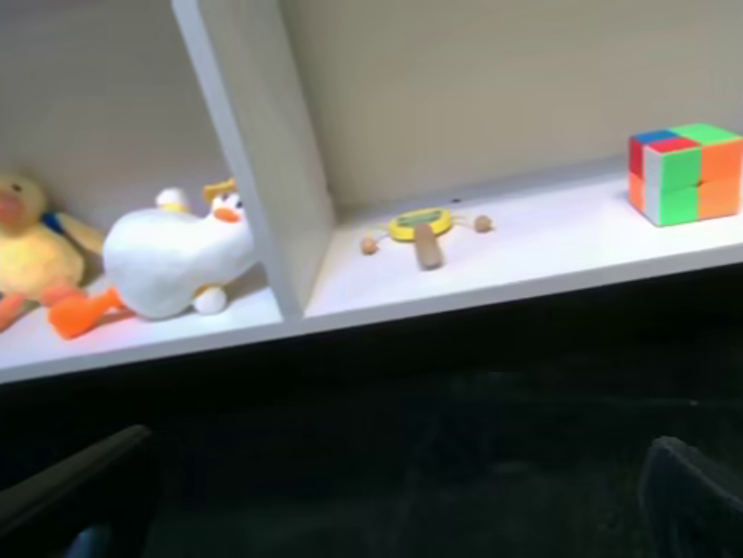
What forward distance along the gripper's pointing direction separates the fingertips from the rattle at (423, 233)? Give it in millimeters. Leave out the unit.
273
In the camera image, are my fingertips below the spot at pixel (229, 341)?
yes
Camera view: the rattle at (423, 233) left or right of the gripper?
right
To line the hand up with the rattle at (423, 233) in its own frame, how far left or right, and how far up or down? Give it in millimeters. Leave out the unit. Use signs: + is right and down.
(11, 71)
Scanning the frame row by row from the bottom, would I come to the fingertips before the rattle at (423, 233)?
yes
